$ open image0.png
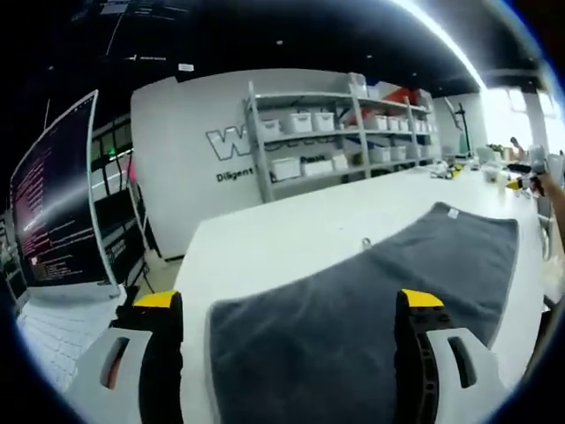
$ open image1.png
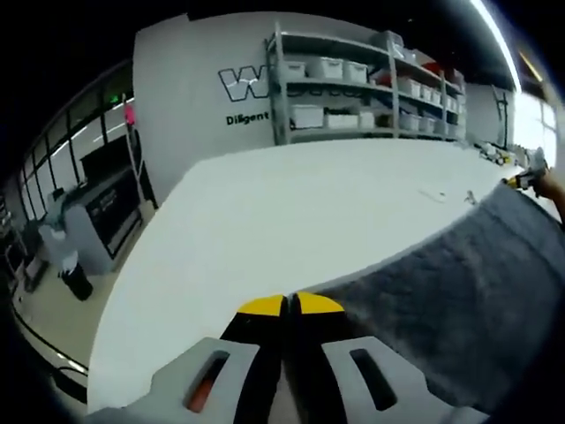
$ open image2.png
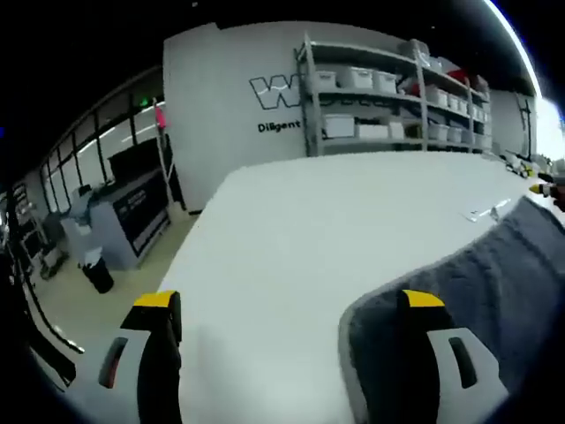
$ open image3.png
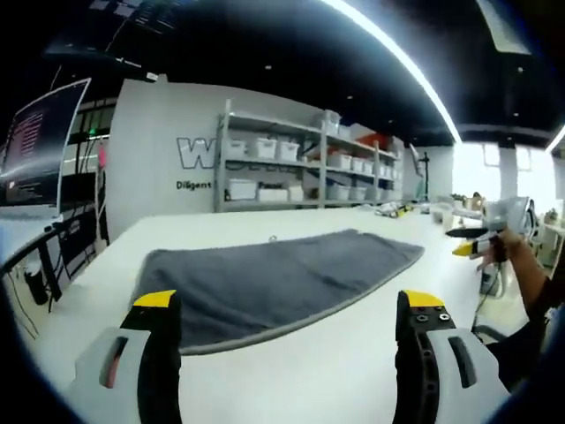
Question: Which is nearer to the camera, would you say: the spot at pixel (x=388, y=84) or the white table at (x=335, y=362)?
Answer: the white table at (x=335, y=362)

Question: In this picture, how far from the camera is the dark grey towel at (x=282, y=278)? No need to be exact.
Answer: around 33 centimetres

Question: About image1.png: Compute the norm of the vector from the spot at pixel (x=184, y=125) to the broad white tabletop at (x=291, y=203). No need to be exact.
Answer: around 223 centimetres

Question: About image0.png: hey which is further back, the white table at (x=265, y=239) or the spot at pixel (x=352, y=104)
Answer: the spot at pixel (x=352, y=104)

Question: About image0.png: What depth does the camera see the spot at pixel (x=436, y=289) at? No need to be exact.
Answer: around 21 centimetres

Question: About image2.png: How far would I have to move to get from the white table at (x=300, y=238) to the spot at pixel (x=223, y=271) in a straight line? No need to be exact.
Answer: around 10 centimetres

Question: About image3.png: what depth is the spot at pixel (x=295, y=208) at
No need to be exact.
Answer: around 331 centimetres

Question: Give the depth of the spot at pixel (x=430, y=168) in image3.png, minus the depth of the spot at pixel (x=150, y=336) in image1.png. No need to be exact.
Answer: 429 centimetres

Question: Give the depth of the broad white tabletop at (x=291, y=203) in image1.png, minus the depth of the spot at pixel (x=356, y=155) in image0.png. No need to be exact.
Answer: -286 centimetres

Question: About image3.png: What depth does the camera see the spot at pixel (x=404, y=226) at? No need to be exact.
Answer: around 81 centimetres

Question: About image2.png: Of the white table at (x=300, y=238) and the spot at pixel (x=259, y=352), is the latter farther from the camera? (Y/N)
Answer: N

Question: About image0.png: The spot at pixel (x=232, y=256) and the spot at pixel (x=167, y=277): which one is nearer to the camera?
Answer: the spot at pixel (x=232, y=256)

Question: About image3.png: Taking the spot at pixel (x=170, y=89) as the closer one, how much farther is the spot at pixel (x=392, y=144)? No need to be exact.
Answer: around 235 centimetres

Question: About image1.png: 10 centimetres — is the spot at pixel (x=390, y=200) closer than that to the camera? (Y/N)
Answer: N

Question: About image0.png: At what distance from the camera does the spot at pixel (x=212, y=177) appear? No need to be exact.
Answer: around 243 centimetres

